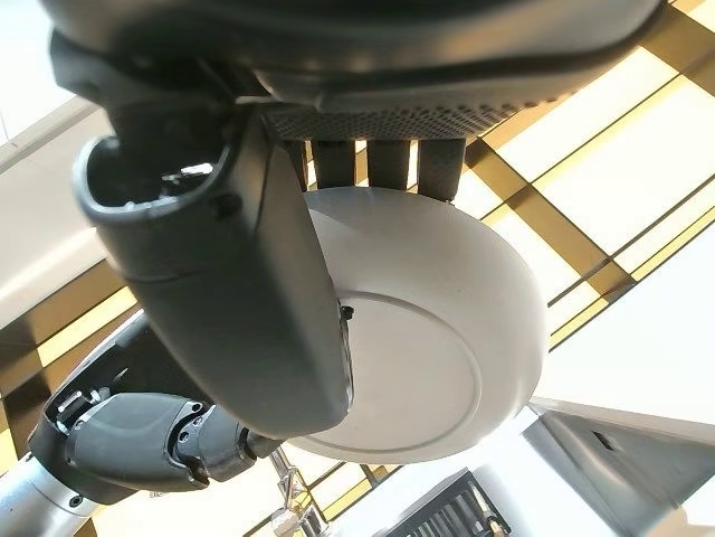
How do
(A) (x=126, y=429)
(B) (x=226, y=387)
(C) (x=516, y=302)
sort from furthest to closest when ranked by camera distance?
(A) (x=126, y=429), (C) (x=516, y=302), (B) (x=226, y=387)

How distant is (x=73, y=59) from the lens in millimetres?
43

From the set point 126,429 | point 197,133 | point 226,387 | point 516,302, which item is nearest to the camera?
point 197,133

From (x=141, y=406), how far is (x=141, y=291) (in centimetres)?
14.2

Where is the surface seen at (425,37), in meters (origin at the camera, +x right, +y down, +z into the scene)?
(0.009, -0.031, 0.043)

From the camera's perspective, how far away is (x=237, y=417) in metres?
0.079

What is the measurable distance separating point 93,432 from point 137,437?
25 mm

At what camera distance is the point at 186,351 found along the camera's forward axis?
0.065 meters

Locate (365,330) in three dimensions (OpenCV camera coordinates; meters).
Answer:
(0.003, 0.016, 0.104)

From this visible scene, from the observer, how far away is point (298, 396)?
0.079 meters

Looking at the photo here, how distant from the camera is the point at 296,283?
0.063 m

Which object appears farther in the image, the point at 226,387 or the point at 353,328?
the point at 353,328

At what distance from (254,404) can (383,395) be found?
0.058 m

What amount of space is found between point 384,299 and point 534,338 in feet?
0.164

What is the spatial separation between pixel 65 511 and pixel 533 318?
23.6 centimetres

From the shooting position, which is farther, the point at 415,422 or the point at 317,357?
the point at 415,422

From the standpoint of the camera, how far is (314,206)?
0.319 ft

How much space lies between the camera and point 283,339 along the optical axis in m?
0.067

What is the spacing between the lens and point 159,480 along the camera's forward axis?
0.154 m

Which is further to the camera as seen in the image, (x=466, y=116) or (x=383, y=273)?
(x=383, y=273)

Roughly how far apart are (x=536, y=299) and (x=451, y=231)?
38 mm

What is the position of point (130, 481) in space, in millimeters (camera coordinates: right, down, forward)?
(-106, 95, 158)

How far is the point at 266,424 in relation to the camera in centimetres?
8.2
